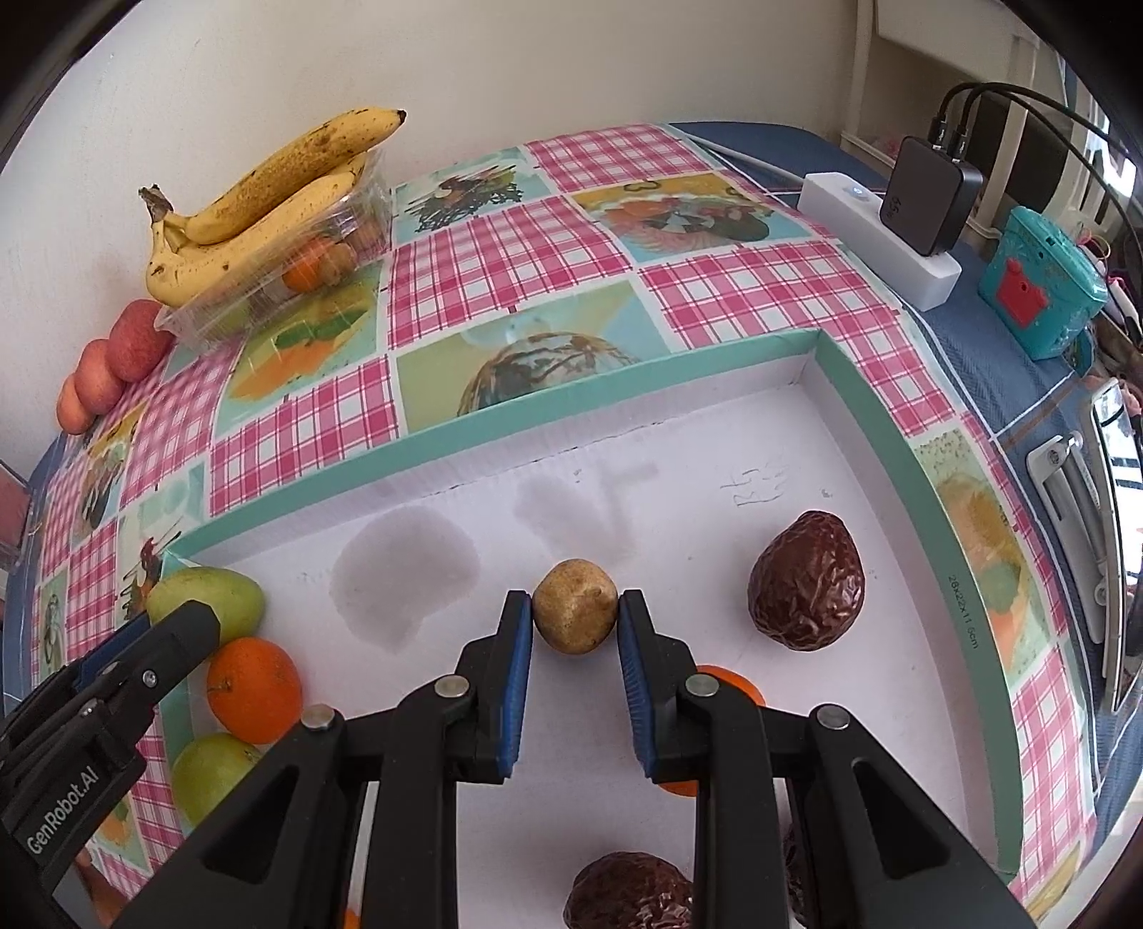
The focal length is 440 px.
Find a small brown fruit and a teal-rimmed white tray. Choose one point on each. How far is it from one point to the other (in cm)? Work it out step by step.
Small brown fruit: pixel (576, 606), depth: about 11.4 cm
Teal-rimmed white tray: pixel (886, 421), depth: about 11.8 cm
Difference in the image plane: about 11.8 cm
Depth difference = 11.8 - 11.4 = 0.4 cm
Distance = sqrt(difference in the image plane^2 + depth difference^2) = sqrt(11.8^2 + 0.4^2) = 11.8 cm
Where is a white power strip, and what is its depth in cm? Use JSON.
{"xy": [879, 236], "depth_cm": 17.5}
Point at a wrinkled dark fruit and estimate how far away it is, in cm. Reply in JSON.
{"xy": [808, 579], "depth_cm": 9.9}
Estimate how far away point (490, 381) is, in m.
0.174
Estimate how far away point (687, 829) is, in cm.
9.9
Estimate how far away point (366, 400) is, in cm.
17.8
